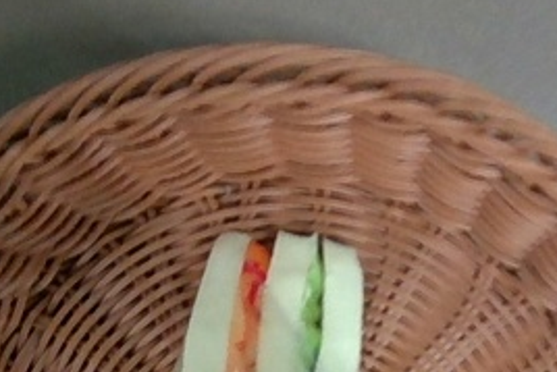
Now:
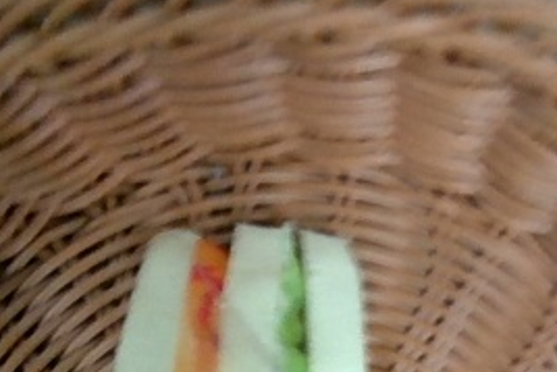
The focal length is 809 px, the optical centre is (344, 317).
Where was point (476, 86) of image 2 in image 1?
[405, 133]
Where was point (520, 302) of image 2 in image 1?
[451, 282]
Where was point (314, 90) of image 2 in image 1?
[294, 135]
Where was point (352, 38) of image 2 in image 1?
[317, 104]
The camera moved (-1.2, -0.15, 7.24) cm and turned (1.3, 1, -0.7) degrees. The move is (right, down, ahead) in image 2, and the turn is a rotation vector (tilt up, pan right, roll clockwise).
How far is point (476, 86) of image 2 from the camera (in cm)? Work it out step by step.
In image 1: (405, 133)
Lens distortion: small
Without the rotation = (405, 133) rotated by (-1.3, -1, 0.7) degrees = (393, 153)
Disparity in x = 393 - 476 = -83 px
Pixels from centre = 393 - 344 = 49 px
Depth = (focal length * move right - pixels from centre * move ahead) / disparity = (809 * (-1.2) - 49 * 7.24) / (-83) = (-970.8 - 354.76) / (-83) = -1325.56 / (-83) = 16.0 cm
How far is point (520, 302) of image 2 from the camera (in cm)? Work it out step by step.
In image 1: (451, 282)
Lens distortion: small
Without the rotation = (451, 282) rotated by (-1.3, -1, 0.7) degrees = (437, 302)
Disparity in x = 437 - 520 = -83 px
Pixels from centre = 437 - 344 = 93 px
Depth = (focal length * move right - pixels from centre * move ahead) / disparity = (809 * (-1.2) - 93 * 7.24) / (-83) = (-970.8 - 673.32) / (-83) = -1644.12 / (-83) = 19.8 cm
